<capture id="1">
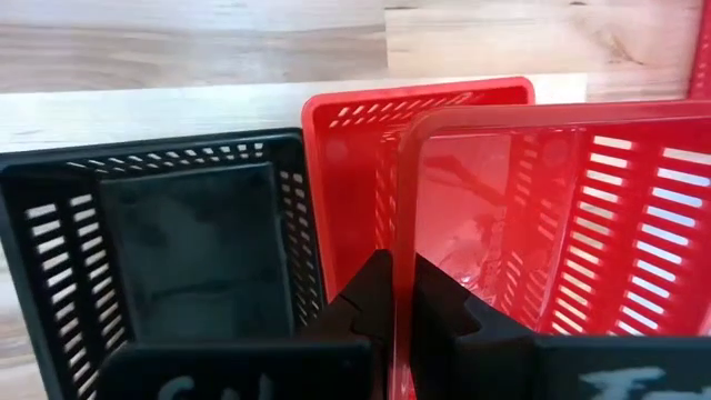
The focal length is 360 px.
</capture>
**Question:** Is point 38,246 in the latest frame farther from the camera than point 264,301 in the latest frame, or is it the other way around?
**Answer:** Point 264,301 in the latest frame.

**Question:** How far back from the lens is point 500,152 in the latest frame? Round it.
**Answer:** Roughly 6 in.

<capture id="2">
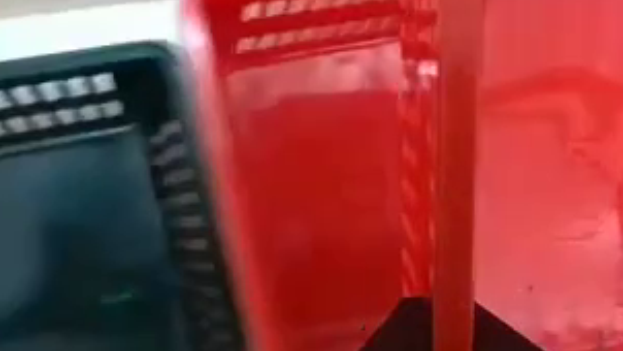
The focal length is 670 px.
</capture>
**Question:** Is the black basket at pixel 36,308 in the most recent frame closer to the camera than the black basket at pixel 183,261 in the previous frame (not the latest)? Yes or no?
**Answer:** No.

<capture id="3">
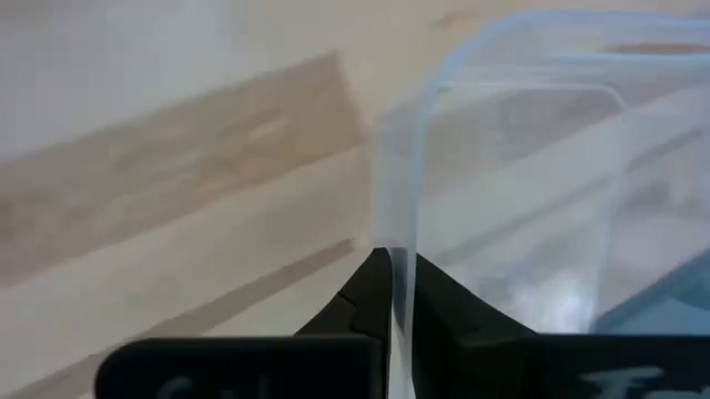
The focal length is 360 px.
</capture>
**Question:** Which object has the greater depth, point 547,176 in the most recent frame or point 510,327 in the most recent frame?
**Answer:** Point 547,176 in the most recent frame.

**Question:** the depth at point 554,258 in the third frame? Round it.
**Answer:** Roughly 9 in.

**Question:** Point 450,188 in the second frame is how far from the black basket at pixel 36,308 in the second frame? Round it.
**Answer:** Roughly 7 in.

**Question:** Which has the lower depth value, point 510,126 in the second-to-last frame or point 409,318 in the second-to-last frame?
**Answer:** Point 409,318 in the second-to-last frame.

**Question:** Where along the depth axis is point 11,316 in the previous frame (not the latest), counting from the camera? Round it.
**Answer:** Roughly 9 in.

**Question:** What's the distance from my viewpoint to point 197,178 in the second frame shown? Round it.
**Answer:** Roughly 7 in.

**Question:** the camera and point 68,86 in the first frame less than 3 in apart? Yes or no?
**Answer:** No.

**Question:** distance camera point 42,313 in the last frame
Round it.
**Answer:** Roughly 6 in.

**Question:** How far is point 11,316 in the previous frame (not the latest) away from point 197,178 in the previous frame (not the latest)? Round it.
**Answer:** Roughly 3 in.

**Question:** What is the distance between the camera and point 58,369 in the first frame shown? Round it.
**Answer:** Roughly 5 in.

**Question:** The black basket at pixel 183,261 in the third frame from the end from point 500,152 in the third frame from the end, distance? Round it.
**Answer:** Roughly 7 in.

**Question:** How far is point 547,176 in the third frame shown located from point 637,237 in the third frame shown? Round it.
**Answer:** Roughly 4 in.

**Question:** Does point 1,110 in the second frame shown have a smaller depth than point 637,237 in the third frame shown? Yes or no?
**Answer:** Yes.

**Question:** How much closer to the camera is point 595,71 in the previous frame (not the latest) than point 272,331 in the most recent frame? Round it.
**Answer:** 1 in.

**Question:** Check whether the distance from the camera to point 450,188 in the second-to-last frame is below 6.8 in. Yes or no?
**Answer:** Yes.

